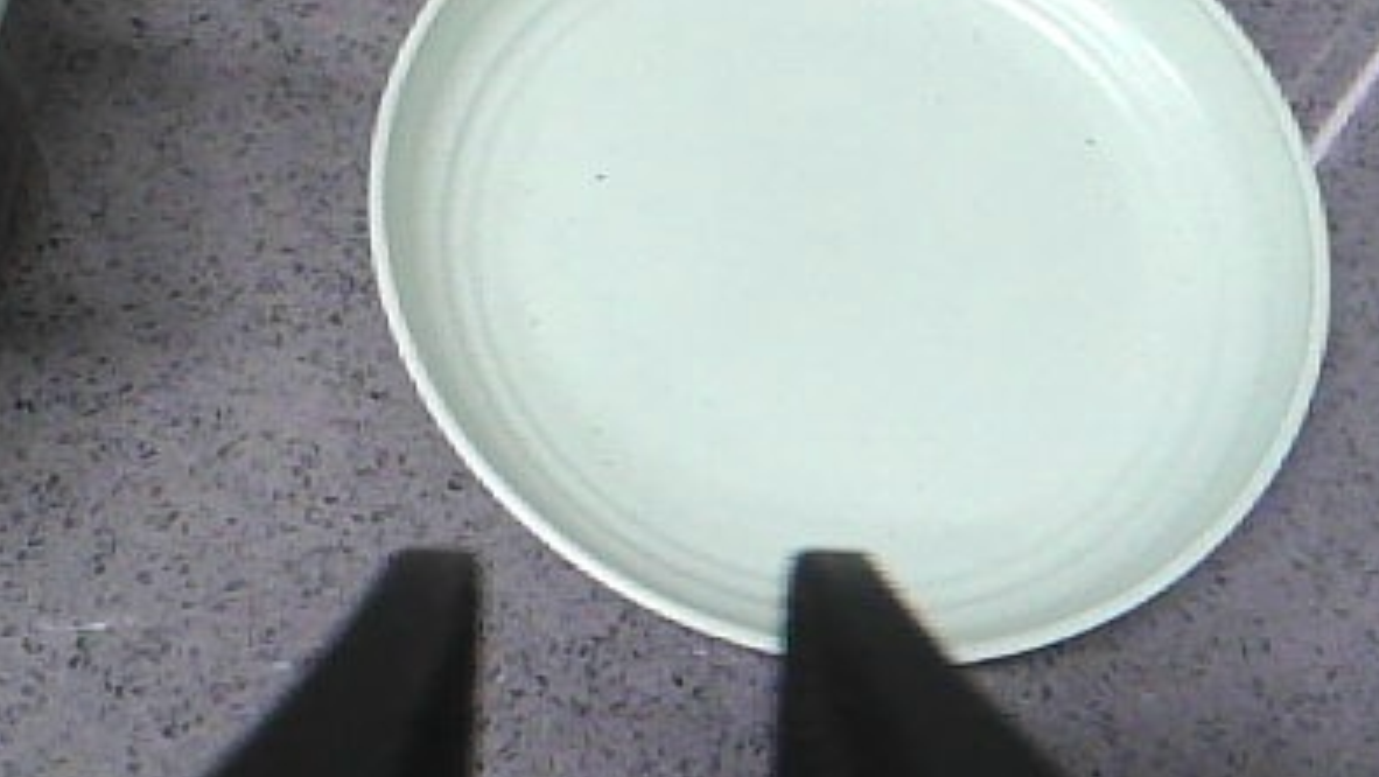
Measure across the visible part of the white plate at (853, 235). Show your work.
Actual span ≈ 19.8 cm
Edge pixels: (373, 211), (1324, 259)
Apparent span = √((1324 − 373)² + (259 − 211)²) = 952 px
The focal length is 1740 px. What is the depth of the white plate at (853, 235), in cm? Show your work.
Distance from the camera = focal length × actual span ÷ apparent span = 1740 × 19.8 ÷ 952 = 36.2 cm
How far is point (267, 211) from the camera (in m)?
0.39
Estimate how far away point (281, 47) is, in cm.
40.7
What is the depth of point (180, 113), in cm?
39.6
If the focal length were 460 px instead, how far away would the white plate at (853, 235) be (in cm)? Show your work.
Distance from the camera = focal length × actual span ÷ apparent span = 460 × 19.8 ÷ 952 = 9.6 cm
